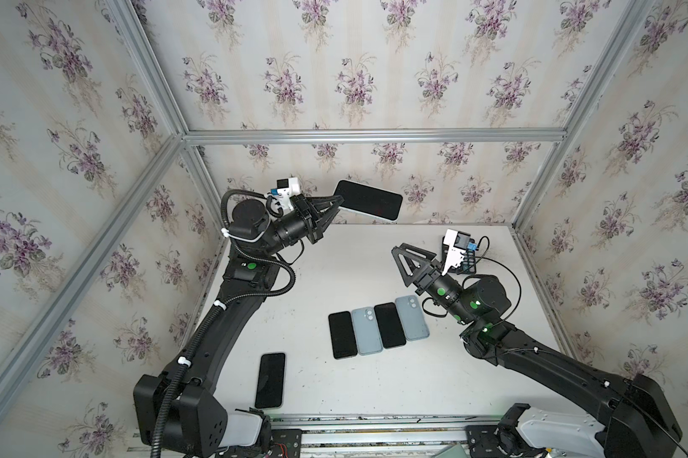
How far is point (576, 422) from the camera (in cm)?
53.0
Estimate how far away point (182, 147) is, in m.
0.940
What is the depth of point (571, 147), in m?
0.997
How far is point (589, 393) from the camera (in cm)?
45.0
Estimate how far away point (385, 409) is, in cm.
80.2
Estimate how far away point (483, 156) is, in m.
1.086
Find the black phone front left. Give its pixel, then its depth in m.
(269, 394), 0.807 m
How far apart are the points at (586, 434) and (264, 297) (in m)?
0.583
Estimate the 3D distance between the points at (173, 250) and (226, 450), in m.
0.584
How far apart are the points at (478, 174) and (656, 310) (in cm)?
65.9
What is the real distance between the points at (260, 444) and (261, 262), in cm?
40.4
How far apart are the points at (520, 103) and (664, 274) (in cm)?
60.0
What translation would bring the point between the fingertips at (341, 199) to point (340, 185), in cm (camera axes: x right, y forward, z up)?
-0.3, 2.1, 3.3
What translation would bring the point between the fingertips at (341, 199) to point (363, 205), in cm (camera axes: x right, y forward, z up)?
4.9, -0.4, -1.4
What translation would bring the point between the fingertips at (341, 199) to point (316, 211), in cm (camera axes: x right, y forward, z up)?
-4.6, -4.2, -3.3
